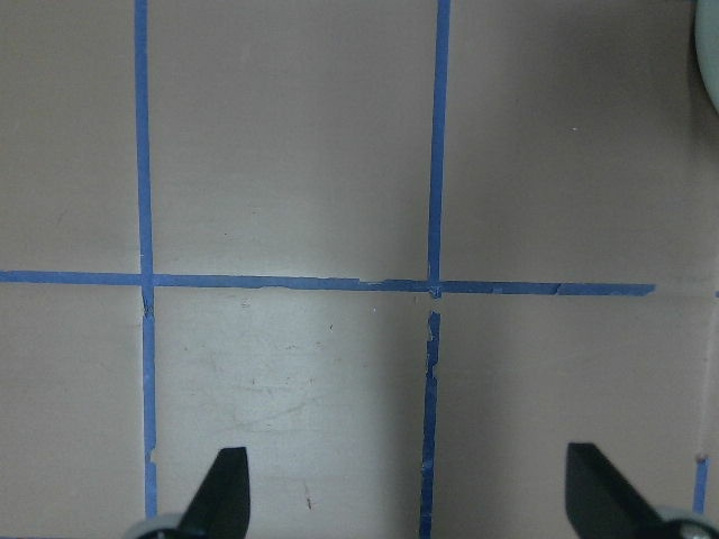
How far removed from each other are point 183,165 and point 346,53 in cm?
15.9

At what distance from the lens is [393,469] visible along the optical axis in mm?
453

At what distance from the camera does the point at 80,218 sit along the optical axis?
42.7 cm

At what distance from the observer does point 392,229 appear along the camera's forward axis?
0.430m

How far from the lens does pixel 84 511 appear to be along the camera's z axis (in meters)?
0.456

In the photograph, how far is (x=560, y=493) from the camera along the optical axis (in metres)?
0.456

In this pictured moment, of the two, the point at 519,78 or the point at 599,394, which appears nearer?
the point at 519,78

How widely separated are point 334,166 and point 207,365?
19.8 centimetres

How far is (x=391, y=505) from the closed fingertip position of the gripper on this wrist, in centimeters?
33.1

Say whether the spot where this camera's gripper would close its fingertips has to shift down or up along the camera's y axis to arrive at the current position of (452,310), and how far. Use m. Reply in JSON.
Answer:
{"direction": "up", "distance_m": 0.025}

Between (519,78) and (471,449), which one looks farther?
(471,449)

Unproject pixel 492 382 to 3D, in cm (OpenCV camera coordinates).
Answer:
(11.1, 9.5, 44.5)

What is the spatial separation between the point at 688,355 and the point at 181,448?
44.1 centimetres

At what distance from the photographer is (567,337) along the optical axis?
1.445 ft

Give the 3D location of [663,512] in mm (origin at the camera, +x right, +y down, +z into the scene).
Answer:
(266, 213, 458)

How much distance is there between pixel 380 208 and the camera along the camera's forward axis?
428 mm

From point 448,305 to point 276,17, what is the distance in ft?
0.886

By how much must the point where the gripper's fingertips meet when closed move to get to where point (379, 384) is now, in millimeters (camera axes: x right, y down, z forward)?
(2, 39, 284)

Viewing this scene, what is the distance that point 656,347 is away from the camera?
44.2 centimetres

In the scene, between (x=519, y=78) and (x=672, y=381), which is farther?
(x=672, y=381)

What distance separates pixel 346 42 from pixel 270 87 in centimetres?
7.0

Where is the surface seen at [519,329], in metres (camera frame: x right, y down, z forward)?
(0.132, 0.049, 0.439)

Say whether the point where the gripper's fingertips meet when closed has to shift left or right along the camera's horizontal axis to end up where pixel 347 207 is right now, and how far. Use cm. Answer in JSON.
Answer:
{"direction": "left", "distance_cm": 2.5}

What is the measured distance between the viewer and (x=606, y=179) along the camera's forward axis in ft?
1.396
